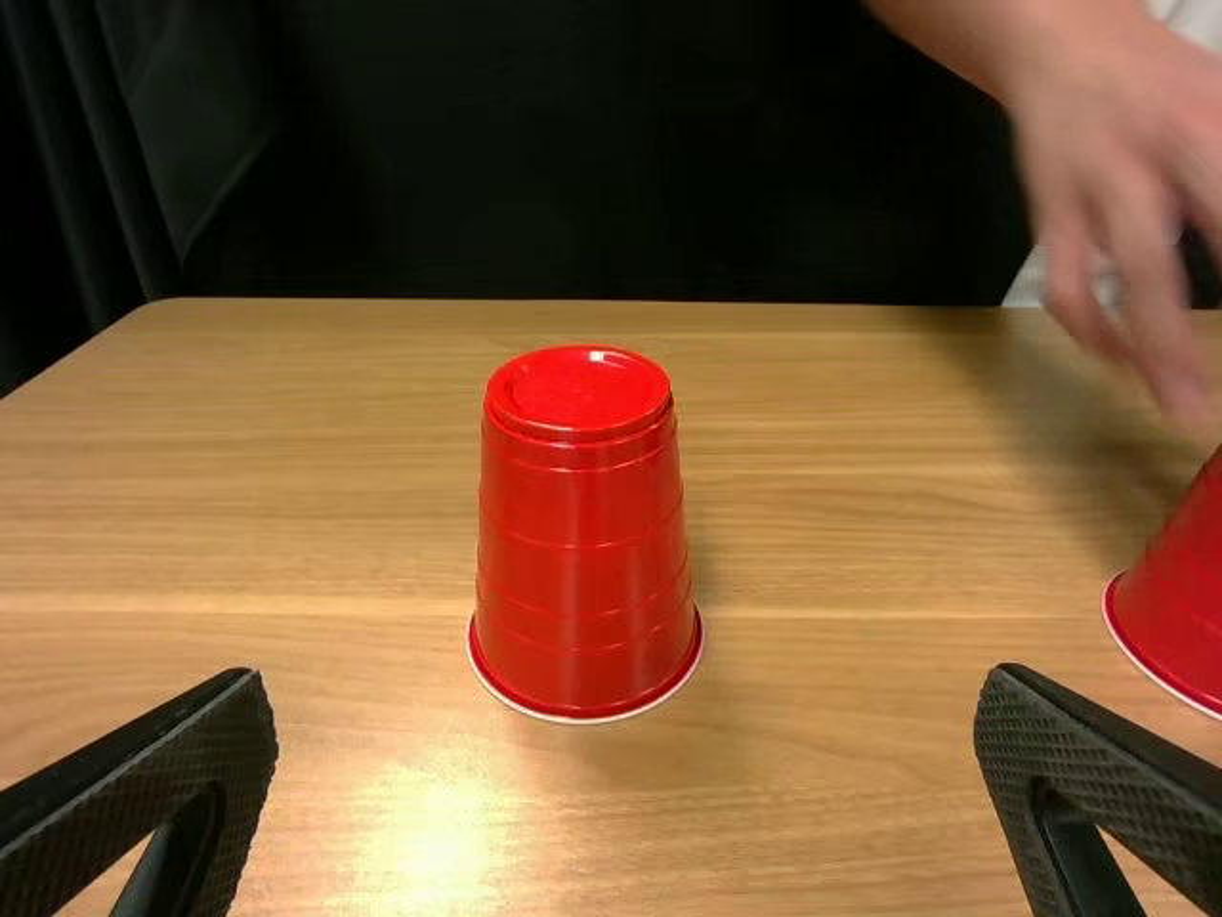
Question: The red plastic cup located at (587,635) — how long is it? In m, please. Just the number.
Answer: 0.137

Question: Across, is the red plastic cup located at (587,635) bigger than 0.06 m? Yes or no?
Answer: yes

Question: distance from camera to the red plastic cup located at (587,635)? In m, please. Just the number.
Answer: 0.265

